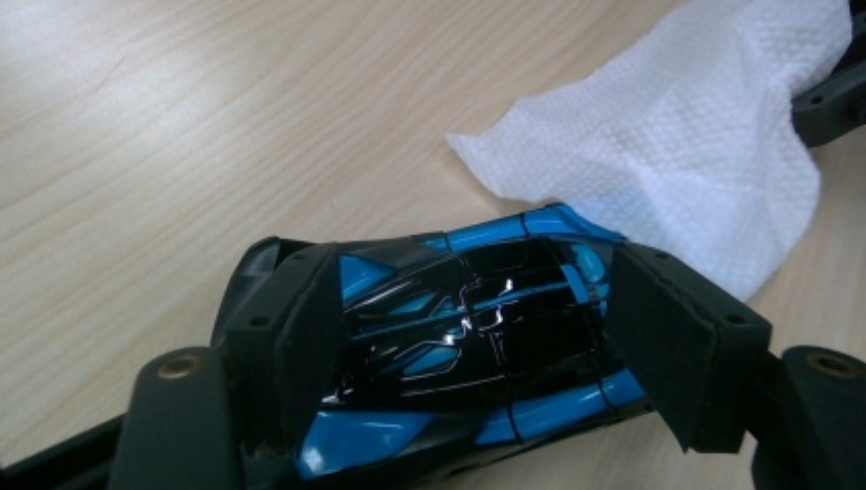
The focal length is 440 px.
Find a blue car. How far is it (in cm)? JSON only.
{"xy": [478, 370], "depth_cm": 10.5}
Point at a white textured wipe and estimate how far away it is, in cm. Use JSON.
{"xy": [660, 143], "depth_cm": 15.6}
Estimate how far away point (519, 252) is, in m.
0.12
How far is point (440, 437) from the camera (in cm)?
10.2
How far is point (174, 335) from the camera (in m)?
0.14
